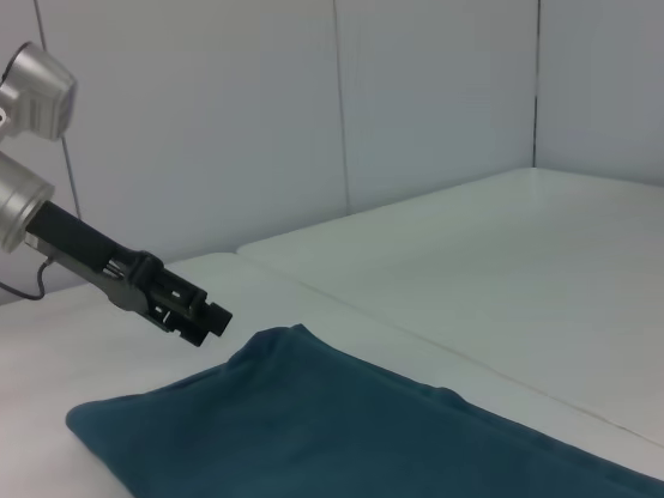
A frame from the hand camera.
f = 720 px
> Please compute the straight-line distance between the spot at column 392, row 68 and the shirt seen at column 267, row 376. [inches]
Roughly 24.6 inches.
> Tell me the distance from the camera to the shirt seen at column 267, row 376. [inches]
Roughly 24.1 inches.
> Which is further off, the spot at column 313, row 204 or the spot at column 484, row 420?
The spot at column 313, row 204.
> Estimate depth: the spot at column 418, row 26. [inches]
Roughly 43.1 inches.
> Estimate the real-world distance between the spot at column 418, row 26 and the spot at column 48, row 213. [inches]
Roughly 29.2 inches.
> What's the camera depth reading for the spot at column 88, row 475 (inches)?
Roughly 19.9 inches.
